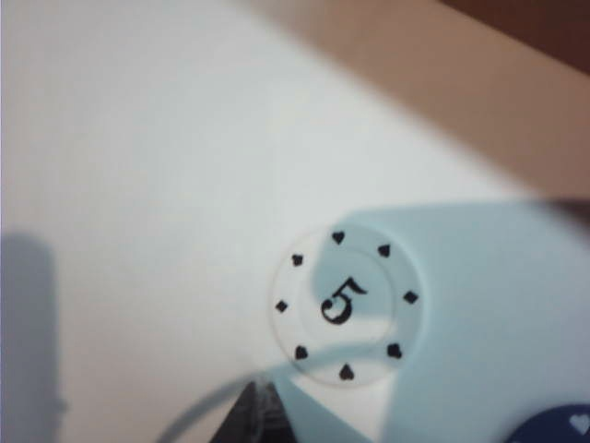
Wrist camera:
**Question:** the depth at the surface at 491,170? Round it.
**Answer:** 10 cm

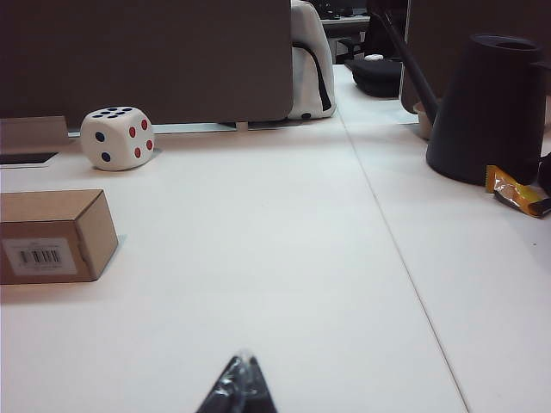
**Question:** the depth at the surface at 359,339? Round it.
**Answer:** 29 cm

